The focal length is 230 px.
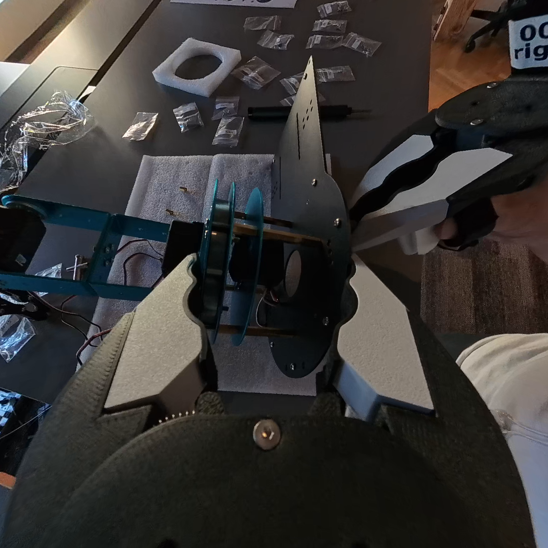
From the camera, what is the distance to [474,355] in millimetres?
273

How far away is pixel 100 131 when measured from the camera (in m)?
0.381

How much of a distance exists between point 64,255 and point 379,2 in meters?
0.734

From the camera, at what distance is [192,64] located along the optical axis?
431 millimetres

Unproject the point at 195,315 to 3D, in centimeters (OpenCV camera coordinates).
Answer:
(-3.6, 1.9, 10.6)

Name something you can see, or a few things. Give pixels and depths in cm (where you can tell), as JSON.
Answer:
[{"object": "white foam sheet", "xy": [177, 183], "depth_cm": 33.0}, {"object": "black screwdriver", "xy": [267, 112], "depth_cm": 35.6}, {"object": "black base plate", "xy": [308, 207], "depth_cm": 17.5}, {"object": "foam square ring", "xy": [197, 66]}, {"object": "outer teal disc", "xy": [216, 252], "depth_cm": 12.2}]

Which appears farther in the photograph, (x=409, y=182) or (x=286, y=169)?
(x=286, y=169)

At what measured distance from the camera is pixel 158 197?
0.324 meters

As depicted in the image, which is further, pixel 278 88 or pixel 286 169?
pixel 278 88

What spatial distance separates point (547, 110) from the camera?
0.123 m

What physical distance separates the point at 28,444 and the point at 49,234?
1531mm

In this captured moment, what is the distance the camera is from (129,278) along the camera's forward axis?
28.1cm

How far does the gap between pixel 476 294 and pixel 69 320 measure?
5.580ft

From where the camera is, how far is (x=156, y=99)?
402 millimetres

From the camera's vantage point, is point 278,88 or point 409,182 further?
point 278,88

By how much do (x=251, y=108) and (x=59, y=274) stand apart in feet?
1.168

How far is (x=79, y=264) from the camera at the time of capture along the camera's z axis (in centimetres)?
28.9

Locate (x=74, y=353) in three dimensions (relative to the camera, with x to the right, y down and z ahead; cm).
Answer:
(-22.3, 8.9, 25.6)
